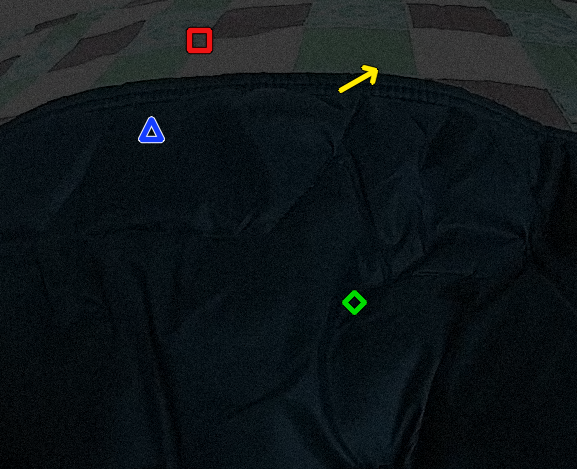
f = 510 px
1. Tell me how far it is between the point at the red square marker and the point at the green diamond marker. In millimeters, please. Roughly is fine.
421 mm
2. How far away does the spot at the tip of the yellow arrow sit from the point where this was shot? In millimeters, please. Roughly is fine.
380 mm
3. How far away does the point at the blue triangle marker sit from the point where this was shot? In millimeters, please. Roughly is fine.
189 mm
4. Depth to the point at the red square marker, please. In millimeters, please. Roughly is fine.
483 mm
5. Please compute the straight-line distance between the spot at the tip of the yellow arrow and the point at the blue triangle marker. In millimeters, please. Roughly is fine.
241 mm
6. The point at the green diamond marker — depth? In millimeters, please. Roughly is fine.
137 mm
